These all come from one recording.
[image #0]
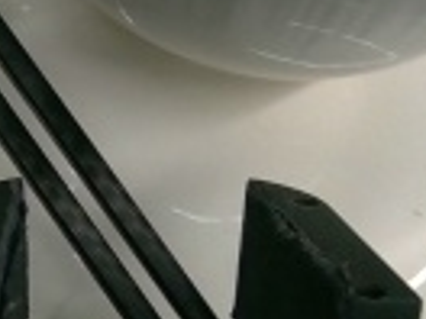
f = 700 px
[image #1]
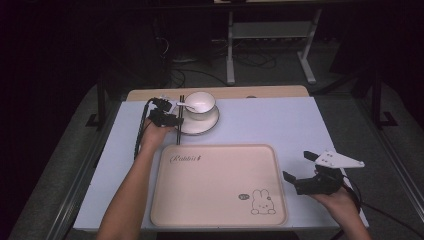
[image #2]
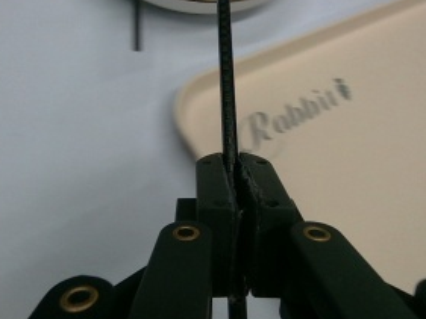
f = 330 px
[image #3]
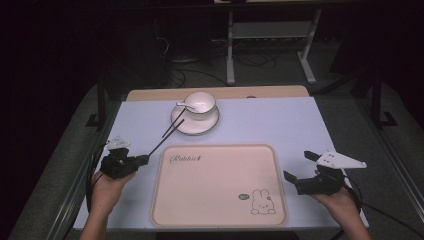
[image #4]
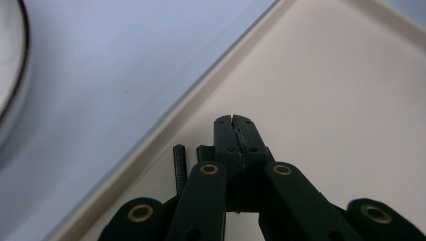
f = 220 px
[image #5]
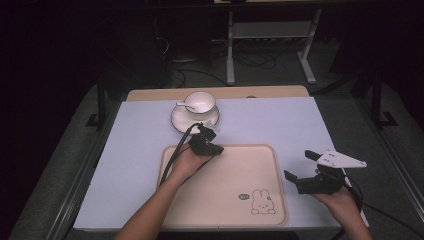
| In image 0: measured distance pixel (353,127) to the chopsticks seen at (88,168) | 84 millimetres |
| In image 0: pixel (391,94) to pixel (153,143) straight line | 60 millimetres |
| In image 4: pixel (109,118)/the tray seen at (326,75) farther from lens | The tray seen at (326,75) |
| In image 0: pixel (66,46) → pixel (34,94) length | 54 millimetres |
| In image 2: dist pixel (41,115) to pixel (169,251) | 172 millimetres |
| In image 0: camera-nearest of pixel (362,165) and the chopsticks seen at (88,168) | The chopsticks seen at (88,168) |
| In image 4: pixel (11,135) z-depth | 115 millimetres |
